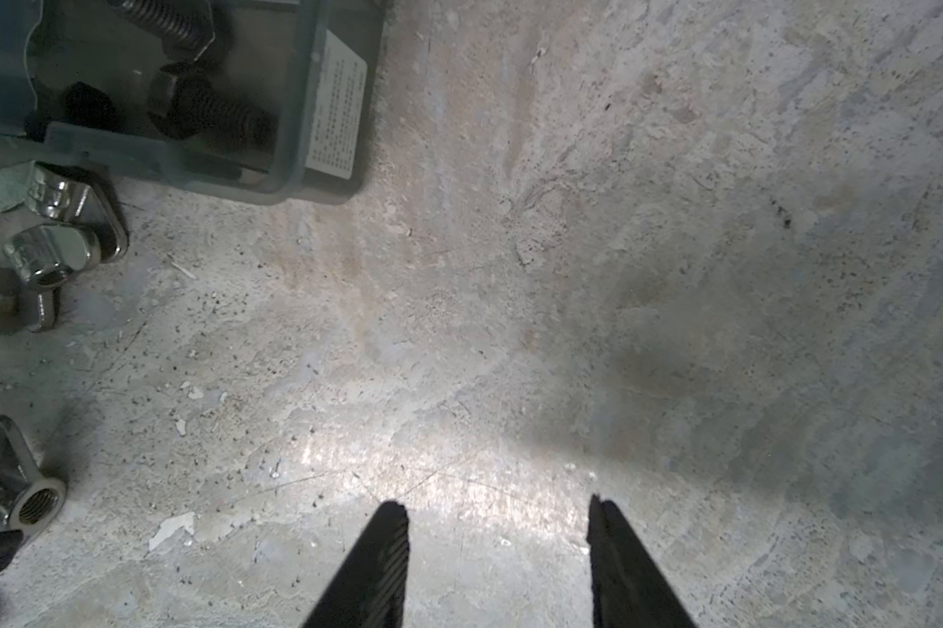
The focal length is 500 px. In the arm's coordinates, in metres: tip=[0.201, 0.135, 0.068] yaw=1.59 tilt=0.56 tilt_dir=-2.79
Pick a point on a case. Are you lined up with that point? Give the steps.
Case: at (348, 1)
Spot straight below the gripper: (527, 428)
Error right in the picture ≈ -0.045 m
Error up in the picture ≈ 0.116 m
Picture right, in the arm's axes = (cos(yaw), sin(yaw)) = (cos(1.59), sin(1.59)) = (-0.019, 1.000)
Picture up, in the arm's axes = (-sin(yaw), cos(yaw)) = (-1.000, -0.019)
Move = error right * picture right + error up * picture up = -0.045 * (-0.019, 1.000) + 0.116 * (-1.000, -0.019) = (-0.115, -0.047) m
New position = tip + move = (0.201, 0.135) + (-0.115, -0.047) = (0.086, 0.088) m
Length of the move = sqrt((-0.115)^2 + (-0.047)^2) = 0.124 m
Lined up (within 0.02 m)? 0.124 >= 0.02, so no
